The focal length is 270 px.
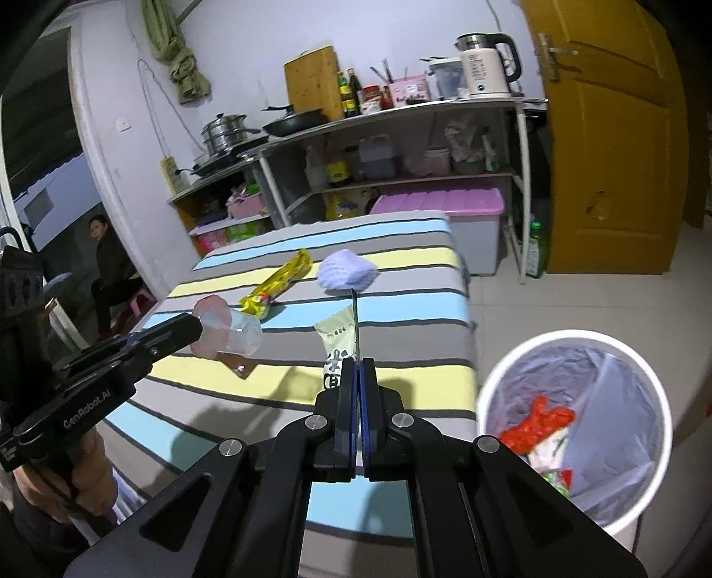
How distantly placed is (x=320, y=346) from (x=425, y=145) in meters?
1.237

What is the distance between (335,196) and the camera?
1.384m

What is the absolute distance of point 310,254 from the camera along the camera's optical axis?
0.473 metres

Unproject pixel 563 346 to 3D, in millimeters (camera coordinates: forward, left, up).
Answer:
(253, -250, -57)

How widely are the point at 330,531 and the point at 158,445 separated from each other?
22.4cm

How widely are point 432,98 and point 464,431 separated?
3.783 feet

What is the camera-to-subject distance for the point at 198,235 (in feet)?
4.718

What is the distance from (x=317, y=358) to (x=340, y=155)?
120.8 cm

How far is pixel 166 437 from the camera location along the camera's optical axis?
22.7cm

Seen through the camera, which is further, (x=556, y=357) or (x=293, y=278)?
(x=293, y=278)

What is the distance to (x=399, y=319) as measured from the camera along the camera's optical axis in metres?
0.289

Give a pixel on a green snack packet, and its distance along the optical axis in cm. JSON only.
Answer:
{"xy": [338, 338], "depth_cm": 15.5}

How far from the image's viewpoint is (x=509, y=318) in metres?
0.879

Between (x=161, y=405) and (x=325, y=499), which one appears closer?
(x=325, y=499)

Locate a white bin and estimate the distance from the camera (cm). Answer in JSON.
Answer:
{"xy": [574, 343], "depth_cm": 24.5}

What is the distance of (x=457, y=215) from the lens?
0.925 metres

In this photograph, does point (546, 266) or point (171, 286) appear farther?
point (171, 286)

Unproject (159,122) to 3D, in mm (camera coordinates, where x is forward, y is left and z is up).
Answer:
(1042, 1145, 1039)

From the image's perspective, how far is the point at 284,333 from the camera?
324 mm
